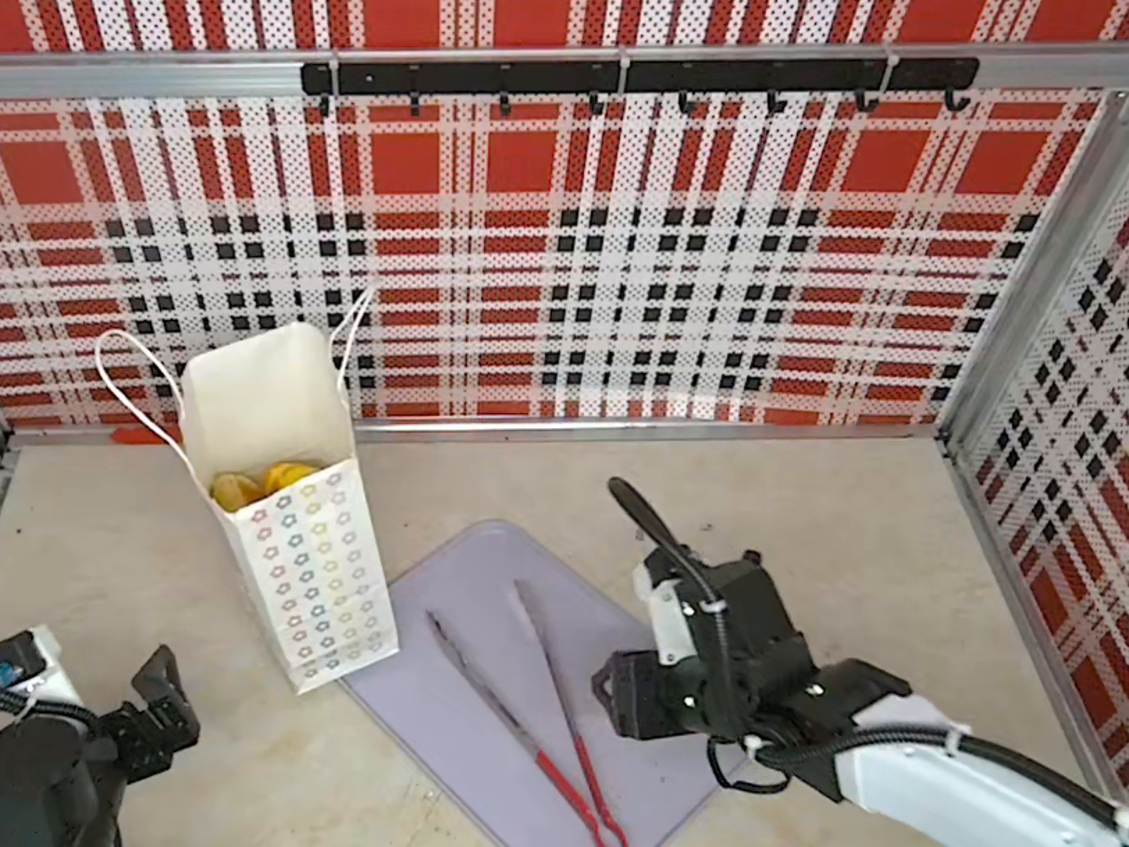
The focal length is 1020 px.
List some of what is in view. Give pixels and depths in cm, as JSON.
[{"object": "large spiral fake bread", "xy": [237, 490], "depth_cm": 97.5}]
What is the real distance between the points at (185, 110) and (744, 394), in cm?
72.5
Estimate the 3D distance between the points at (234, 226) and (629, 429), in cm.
55.3
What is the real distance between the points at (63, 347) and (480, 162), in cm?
53.0
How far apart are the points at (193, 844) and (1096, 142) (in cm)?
107.3
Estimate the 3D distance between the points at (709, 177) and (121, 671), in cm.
74.1
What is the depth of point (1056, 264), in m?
1.047
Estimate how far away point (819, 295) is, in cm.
114.7
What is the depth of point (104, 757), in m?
0.718
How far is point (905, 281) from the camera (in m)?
1.123
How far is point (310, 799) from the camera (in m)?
0.955
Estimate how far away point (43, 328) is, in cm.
115.7
